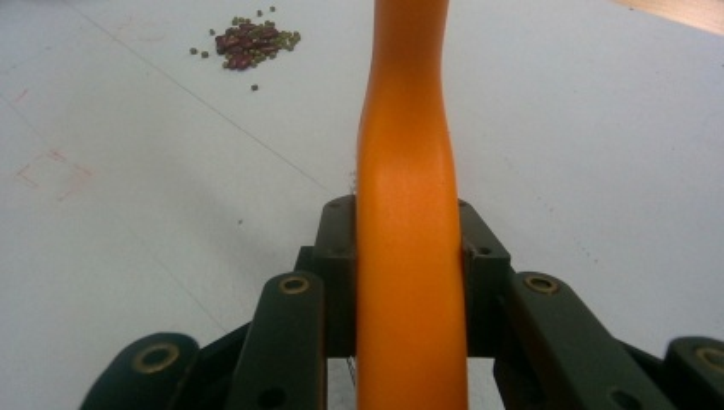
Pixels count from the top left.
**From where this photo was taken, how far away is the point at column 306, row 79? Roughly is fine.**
It's roughly 27 cm from the lens.

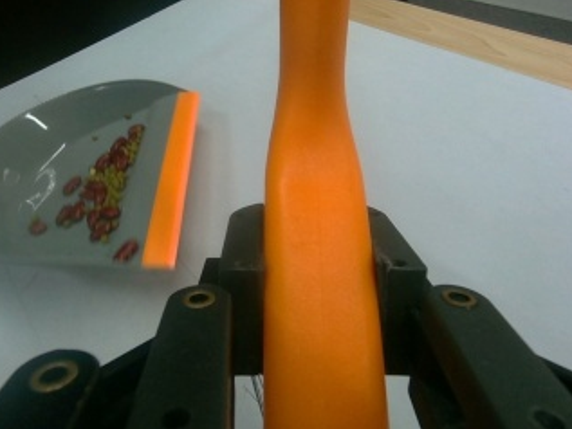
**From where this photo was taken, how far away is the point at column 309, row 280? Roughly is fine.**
It's roughly 8 cm from the lens.

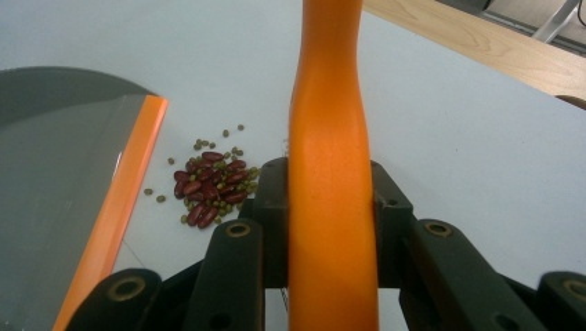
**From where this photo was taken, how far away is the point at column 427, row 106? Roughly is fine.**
It's roughly 24 cm from the lens.

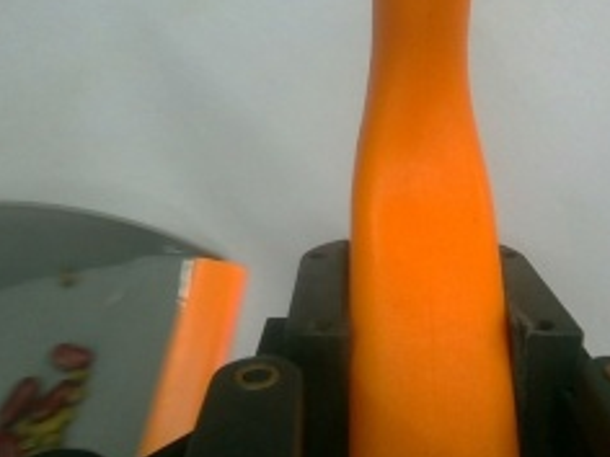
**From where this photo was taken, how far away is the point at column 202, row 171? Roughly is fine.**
It's roughly 21 cm from the lens.

